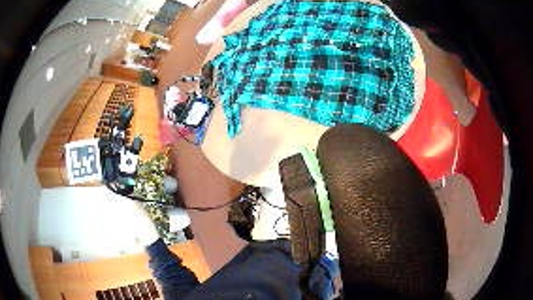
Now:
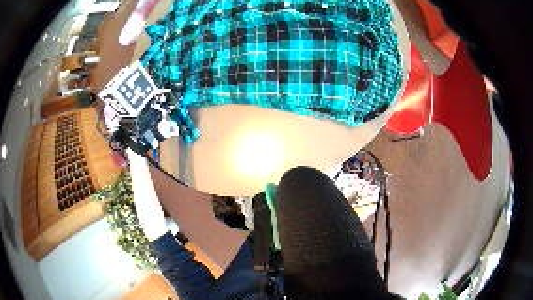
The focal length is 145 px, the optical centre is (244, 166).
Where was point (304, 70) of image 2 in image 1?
[333, 92]
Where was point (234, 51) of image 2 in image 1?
[285, 71]
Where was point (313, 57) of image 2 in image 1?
[342, 83]
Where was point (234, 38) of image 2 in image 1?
[288, 61]
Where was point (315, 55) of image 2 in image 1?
[343, 82]
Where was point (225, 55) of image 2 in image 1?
[278, 73]
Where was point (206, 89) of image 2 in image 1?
[258, 95]
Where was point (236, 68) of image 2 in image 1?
[284, 84]
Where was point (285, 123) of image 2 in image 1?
[311, 130]
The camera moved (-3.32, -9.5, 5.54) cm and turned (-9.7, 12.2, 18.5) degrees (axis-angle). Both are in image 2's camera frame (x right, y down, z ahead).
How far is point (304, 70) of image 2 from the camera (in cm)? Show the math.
Match in image 1: (333, 92)
Lens distortion: too large to triangulate
Depth by eye ≈ 22.3 cm
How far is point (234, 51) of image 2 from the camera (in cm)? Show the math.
Match in image 1: (285, 71)
Lens distortion: too large to triangulate
Depth by eye ≈ 26.5 cm
